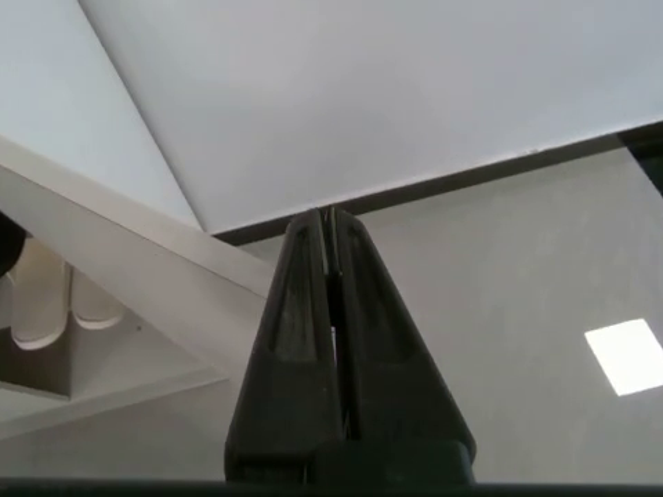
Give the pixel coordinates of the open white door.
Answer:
[61,200]

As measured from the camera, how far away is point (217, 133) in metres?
0.523

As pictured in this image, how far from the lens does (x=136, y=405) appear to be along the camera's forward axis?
0.763 m

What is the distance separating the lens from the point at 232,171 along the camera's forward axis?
588 millimetres

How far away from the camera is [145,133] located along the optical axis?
0.475m

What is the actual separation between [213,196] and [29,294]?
28.2 cm

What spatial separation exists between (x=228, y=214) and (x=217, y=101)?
0.714 feet

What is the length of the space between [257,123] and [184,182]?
0.128 meters

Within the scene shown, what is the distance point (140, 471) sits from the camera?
2.405 feet

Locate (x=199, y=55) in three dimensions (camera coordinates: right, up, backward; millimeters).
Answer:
(-130, 189, -432)

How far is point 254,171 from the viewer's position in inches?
23.73

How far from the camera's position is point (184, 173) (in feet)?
1.834

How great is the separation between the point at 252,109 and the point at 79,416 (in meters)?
0.613

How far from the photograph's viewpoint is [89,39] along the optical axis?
371 mm

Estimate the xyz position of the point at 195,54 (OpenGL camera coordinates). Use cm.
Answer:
(-13.3, 19.0, -43.0)
